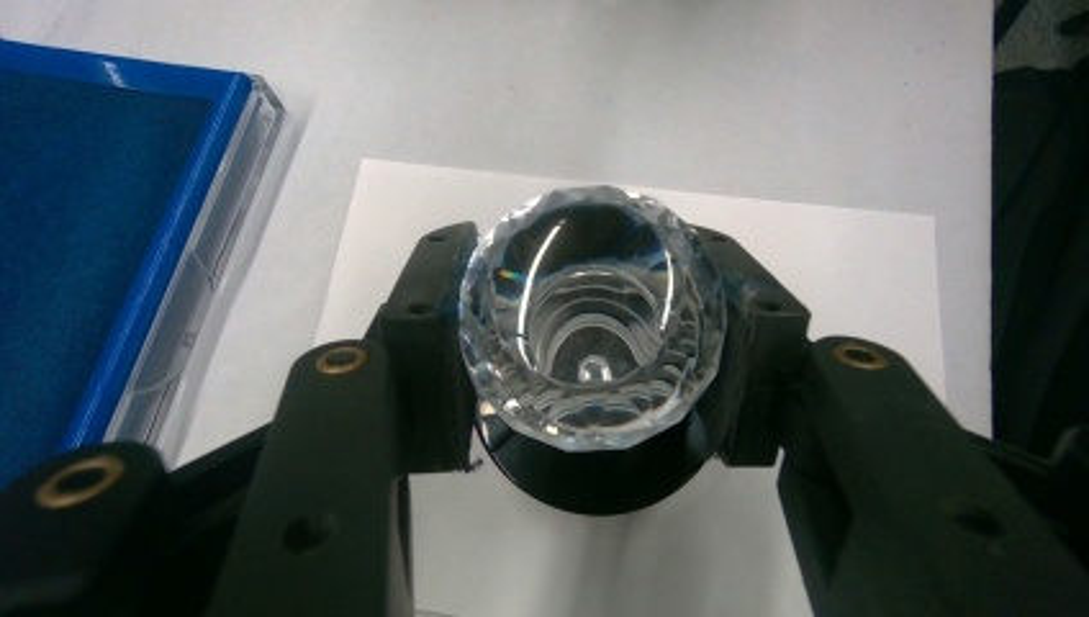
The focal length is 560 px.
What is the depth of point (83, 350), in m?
0.126
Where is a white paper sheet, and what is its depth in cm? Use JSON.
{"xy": [689, 559], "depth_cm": 11.7}
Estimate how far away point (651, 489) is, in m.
0.098
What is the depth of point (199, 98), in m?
0.145
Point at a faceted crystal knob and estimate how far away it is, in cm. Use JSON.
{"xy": [594, 314], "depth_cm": 9.9}
